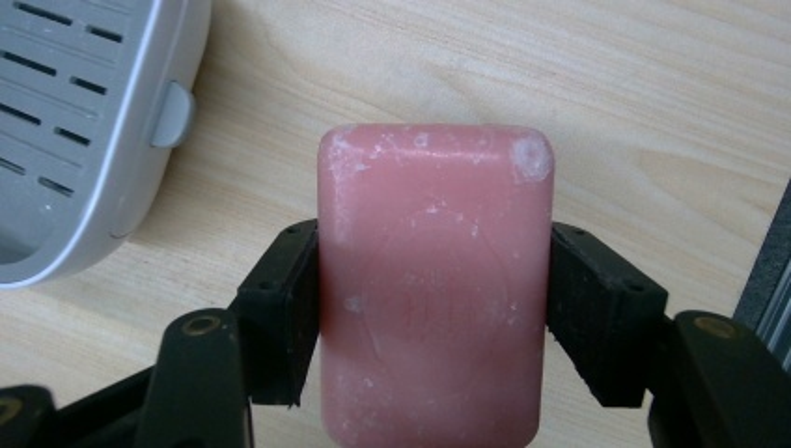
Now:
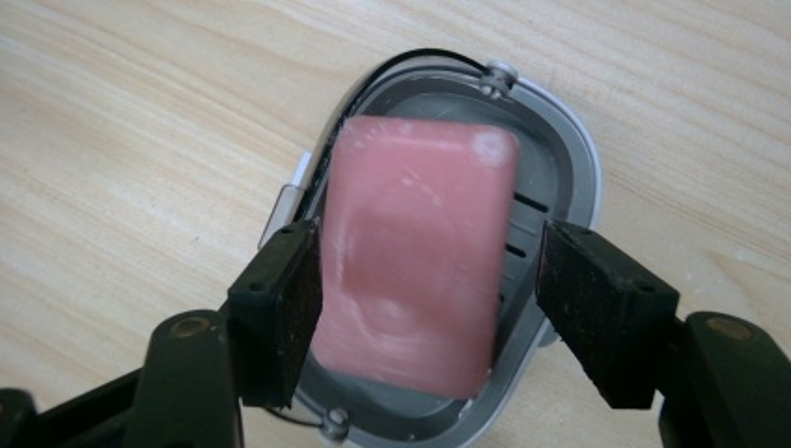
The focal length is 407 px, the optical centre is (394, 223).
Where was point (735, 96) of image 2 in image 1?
out of view
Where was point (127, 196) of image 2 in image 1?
out of view
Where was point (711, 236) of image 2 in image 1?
[429, 49]
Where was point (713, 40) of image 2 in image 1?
out of view
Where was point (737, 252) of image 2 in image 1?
[457, 63]
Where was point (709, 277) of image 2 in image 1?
[434, 92]
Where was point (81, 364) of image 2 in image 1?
out of view
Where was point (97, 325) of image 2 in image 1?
out of view
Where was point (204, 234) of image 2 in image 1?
out of view
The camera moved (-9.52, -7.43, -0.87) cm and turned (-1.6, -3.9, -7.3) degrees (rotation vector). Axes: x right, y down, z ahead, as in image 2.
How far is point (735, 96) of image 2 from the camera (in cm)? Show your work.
In image 1: out of view, so can't triangulate
Estimated depth ≈ 15.9 cm
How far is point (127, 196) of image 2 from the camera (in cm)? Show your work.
In image 1: out of view, so can't triangulate
Estimated depth ≈ 18.9 cm
